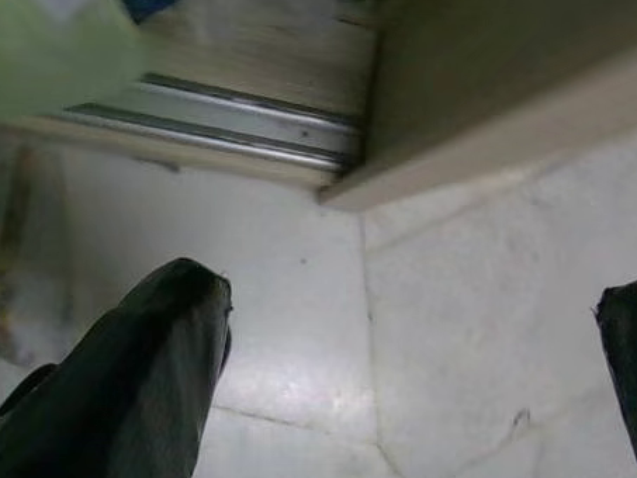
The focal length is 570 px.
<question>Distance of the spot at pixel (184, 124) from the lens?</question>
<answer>approximately 0.539 meters</answer>
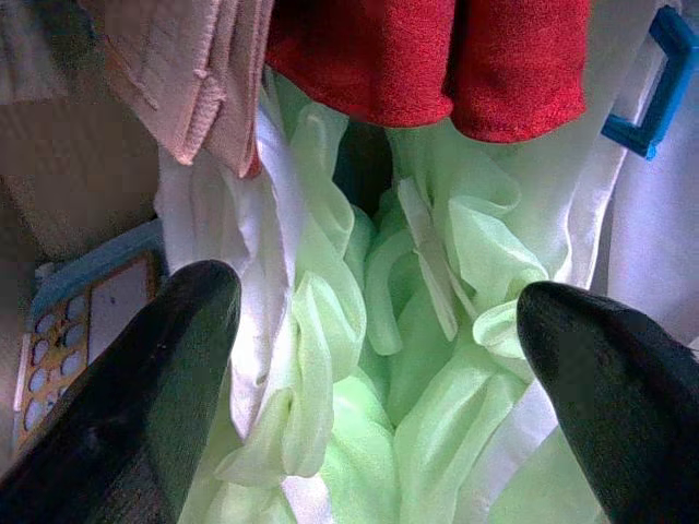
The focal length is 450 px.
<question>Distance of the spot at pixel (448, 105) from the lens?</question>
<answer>approximately 0.100 meters</answer>
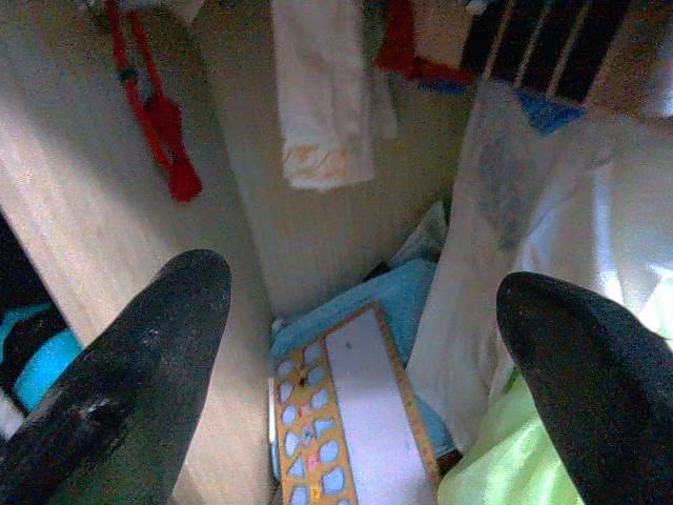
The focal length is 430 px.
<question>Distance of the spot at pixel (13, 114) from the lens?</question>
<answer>approximately 0.249 meters</answer>
